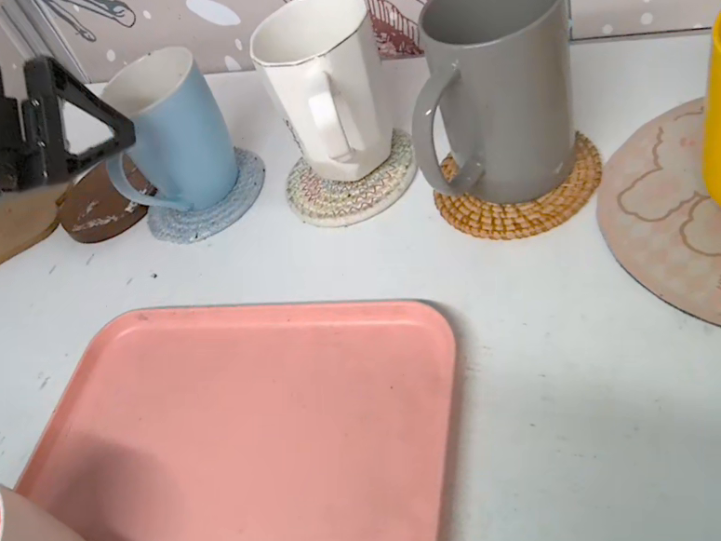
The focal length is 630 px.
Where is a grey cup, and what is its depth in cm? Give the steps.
Pixel: (494, 16)
Endpoints: (422, 89), (568, 79)
Size in the image = sqrt((568 - 422)^2 + (89 - 79)^2) = 146 px
True size ≈ 8.4 cm
Distance from the camera = focal length * true size / size in the image = 630 * 8.4 / 146 = 36.2 cm
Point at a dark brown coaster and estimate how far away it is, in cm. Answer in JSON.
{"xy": [97, 214], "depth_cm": 57.2}
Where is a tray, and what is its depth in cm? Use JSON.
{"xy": [239, 458], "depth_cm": 36.2}
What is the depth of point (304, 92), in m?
0.401
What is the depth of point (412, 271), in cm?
40.9
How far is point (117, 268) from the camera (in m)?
0.527
